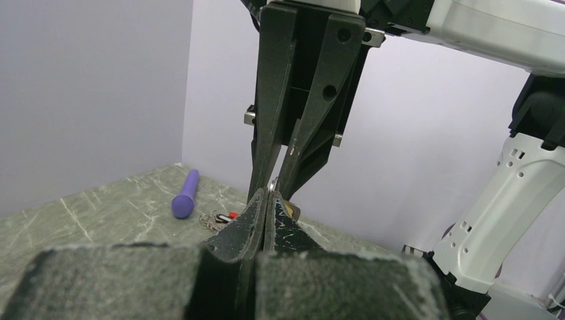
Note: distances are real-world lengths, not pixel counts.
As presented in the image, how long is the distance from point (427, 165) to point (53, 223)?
77.9 cm

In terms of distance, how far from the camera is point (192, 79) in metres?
0.852

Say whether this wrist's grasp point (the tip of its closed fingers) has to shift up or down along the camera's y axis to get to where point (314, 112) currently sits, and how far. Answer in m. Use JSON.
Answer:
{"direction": "up", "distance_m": 0.047}

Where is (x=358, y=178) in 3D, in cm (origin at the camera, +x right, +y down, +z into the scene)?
(19.0, 4.1, 71.1)

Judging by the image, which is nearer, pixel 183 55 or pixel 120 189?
pixel 120 189

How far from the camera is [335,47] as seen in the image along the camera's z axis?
16.5cm

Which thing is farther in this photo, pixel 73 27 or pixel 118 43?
pixel 118 43

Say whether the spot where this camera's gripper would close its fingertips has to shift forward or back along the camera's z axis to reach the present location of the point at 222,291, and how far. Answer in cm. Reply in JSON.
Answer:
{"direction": "back", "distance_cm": 10.2}

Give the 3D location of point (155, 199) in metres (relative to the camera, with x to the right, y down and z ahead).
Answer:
(-0.307, 0.091, 0.697)

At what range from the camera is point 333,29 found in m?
0.163

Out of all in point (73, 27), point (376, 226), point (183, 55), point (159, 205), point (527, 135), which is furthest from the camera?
point (183, 55)

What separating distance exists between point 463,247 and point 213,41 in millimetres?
748

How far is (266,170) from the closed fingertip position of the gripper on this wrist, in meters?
0.022

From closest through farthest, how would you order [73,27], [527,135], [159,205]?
1. [527,135]
2. [73,27]
3. [159,205]

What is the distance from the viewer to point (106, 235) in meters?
0.545

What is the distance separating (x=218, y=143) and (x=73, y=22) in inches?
17.27

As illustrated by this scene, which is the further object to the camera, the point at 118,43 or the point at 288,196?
the point at 118,43

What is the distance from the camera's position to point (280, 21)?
16.7cm

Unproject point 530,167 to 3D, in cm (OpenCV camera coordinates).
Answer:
(27.4, 0.6, 31.3)

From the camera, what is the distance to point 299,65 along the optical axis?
0.603 ft

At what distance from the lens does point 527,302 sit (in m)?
0.585

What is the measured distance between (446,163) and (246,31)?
0.580m

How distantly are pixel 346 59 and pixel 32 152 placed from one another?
65.4 cm

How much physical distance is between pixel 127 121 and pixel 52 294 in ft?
2.594

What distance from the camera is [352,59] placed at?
165 millimetres

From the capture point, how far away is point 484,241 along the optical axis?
0.341 meters

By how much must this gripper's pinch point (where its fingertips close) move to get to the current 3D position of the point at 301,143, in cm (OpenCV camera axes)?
(1.8, -2.8, 1.9)
